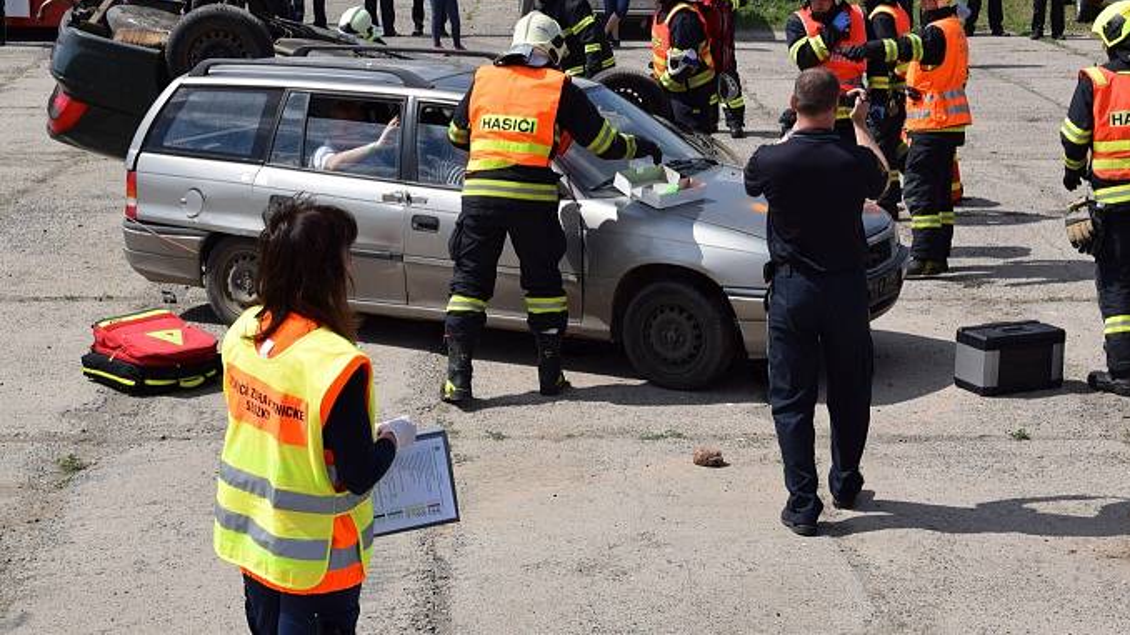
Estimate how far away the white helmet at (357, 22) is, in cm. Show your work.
Opposite edges: (337, 28), (380, 28)
Actual size ≈ 32.2 cm
Size in the image = 380 - 337 = 43 px
Focal length ≈ 1650 px
Distance = focal length * actual size / size in the image = 1650 * 32.2 / 43 = 1235.6 cm
